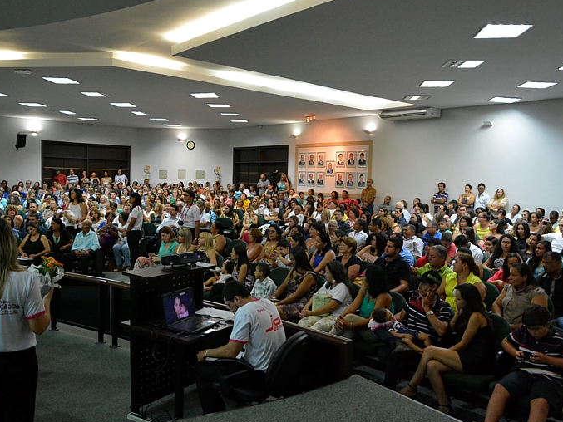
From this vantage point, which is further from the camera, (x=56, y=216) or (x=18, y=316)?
(x=56, y=216)

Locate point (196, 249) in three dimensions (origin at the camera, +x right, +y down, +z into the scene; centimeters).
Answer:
(-117, 53, 653)

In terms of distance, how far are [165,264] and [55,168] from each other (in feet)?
52.9

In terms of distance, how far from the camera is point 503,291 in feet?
14.1

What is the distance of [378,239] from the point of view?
243 inches

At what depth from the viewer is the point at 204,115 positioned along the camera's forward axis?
47.4 feet

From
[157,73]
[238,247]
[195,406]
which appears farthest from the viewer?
[157,73]

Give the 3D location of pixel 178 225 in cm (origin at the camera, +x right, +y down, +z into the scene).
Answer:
(-201, 28, 924)

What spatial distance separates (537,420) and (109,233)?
24.0 feet

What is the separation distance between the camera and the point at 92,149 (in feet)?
60.3

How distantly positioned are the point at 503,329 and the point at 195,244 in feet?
14.9

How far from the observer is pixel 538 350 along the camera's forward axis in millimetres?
3112

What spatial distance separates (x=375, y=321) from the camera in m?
3.83

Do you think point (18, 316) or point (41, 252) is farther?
point (41, 252)

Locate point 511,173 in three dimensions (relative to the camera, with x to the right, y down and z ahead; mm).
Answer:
(5292, -872, 11148)

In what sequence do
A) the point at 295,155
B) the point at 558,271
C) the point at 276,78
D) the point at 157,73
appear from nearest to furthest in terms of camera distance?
the point at 558,271 < the point at 157,73 < the point at 276,78 < the point at 295,155

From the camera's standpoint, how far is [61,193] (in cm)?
1451

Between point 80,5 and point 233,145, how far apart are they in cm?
1434

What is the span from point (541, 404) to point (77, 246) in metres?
6.90

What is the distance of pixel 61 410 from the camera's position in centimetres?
341

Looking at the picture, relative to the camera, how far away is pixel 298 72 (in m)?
7.89

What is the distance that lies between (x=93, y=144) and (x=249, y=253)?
14.0 m
